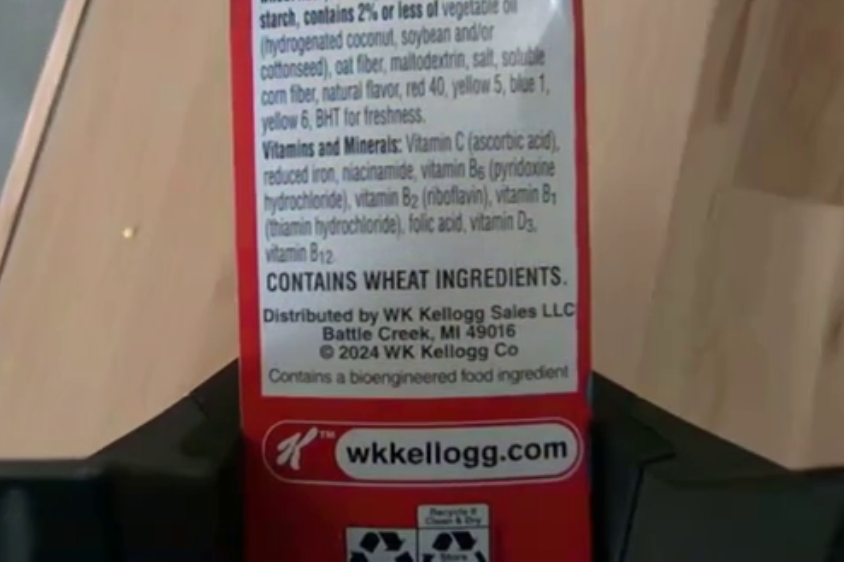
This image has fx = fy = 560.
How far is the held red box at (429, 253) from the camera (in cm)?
6.7
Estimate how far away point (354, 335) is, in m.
0.066
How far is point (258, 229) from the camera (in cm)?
6.7
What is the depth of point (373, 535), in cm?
6.5
